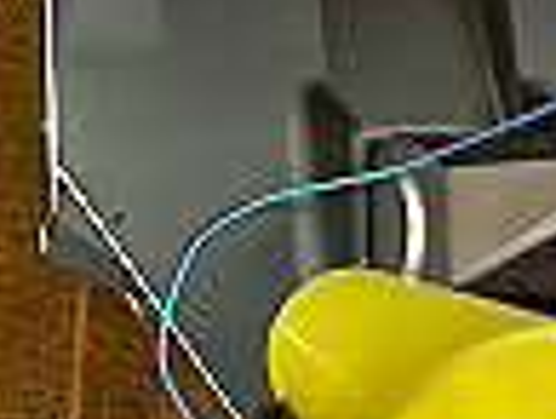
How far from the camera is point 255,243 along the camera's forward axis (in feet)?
1.367

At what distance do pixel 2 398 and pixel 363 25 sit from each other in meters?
0.632

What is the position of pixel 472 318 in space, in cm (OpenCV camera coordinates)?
(4.6, 2.6, 13.4)

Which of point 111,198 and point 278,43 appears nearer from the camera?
point 111,198

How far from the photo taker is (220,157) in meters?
0.417

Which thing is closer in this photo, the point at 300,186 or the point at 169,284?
the point at 169,284

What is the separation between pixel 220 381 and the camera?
404 mm

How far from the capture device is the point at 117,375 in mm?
702

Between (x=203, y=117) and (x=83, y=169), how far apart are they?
104 mm

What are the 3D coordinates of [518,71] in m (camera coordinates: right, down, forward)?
(0.224, -0.130, 0.528)

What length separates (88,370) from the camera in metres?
0.687

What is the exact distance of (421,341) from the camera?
0.430ft

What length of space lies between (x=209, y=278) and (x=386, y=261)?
0.440ft

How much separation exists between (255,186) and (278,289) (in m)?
0.084

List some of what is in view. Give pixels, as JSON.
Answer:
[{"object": "yellow bowl", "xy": [467, 375]}]

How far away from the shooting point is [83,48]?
1.281 feet

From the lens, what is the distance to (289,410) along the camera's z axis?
0.143 m

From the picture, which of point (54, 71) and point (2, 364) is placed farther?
point (2, 364)
